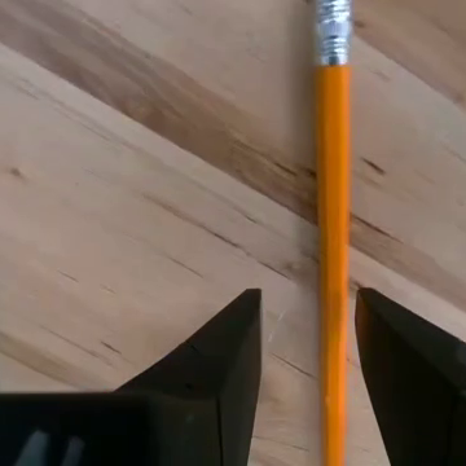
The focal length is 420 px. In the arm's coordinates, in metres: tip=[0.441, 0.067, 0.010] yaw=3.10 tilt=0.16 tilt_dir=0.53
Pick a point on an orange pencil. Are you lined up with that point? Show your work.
Orange pencil: pixel (333, 220)
Going straight down, the gripper lands at: (316, 282)
Error right in the image ≈ 0.003 m
Error up in the image ≈ 0.020 m
Image right, in the arm's axes = (cos(yaw), sin(yaw)) = (cos(3.10), sin(3.10)) = (-0.999, 0.042)
Image up, in the arm's axes = (-sin(yaw), cos(yaw)) = (-0.042, -0.999)
Move = error right * image right + error up * image up = 0.003 * (-0.999, 0.042) + 0.020 * (-0.042, -0.999) = (-0.004, -0.020) m
Goal = tip + move = (0.441, 0.067) + (-0.004, -0.020) = (0.437, 0.047) m
Length of the move = sqrt((-0.004)^2 + (-0.020)^2) = 0.02040 m
Lined up (within 0.02 m)? 0.02040 >= 0.02, so no
